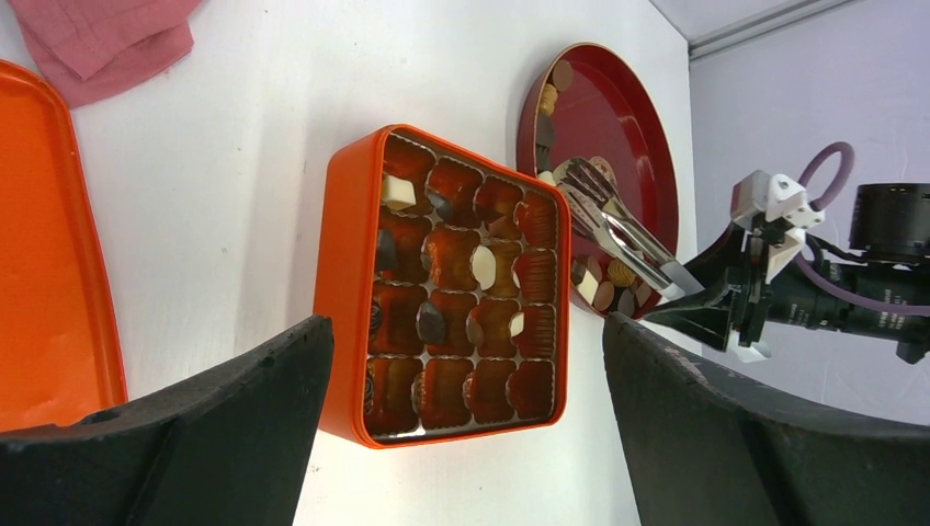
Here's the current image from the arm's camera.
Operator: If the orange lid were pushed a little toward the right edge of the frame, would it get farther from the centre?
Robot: no
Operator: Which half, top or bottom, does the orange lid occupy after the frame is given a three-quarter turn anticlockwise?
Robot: top
